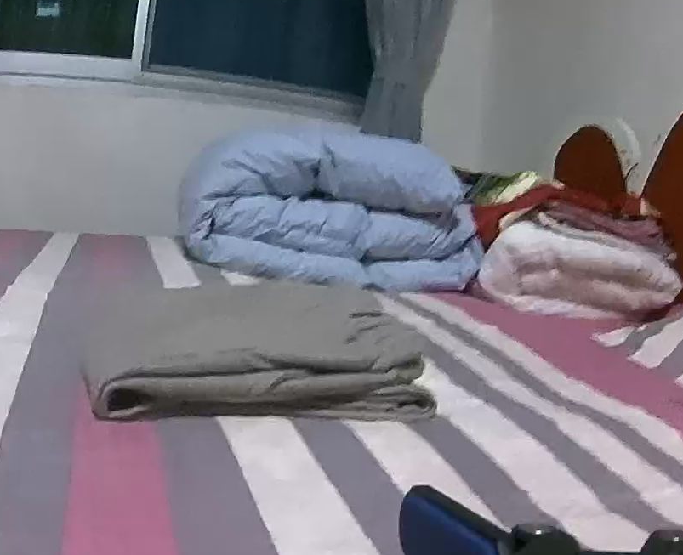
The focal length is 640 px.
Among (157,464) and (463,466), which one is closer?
(157,464)

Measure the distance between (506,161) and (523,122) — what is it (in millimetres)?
150

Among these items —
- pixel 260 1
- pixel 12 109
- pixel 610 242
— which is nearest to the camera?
pixel 610 242

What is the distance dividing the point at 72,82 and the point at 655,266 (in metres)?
1.624

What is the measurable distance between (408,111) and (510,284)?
99.8 centimetres

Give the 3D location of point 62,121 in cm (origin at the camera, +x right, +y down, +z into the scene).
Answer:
(-79.2, -47.3, 169.3)

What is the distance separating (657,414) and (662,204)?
2.978 feet

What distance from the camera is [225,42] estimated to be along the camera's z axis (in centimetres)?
190.3

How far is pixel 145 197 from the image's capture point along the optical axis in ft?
5.974

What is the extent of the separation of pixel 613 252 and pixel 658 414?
2.079 ft

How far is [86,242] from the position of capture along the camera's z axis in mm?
1160

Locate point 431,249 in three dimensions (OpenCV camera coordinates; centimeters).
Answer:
(16.7, -5.3, 116.6)

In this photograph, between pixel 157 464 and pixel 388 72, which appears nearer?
pixel 157 464

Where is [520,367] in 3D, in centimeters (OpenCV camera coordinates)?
(21.9, 10.3, 74.3)

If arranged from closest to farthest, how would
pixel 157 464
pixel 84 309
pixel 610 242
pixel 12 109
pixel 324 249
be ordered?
pixel 157 464 → pixel 84 309 → pixel 324 249 → pixel 610 242 → pixel 12 109

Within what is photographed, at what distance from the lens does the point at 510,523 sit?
1.163ft

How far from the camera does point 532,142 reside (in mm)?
1958

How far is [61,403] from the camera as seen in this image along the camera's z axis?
0.409 meters

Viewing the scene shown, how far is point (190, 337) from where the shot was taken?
48.3 centimetres

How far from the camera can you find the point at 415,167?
44.08 inches

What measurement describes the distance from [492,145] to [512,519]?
6.447ft

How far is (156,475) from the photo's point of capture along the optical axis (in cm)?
33.4

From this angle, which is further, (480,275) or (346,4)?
(346,4)
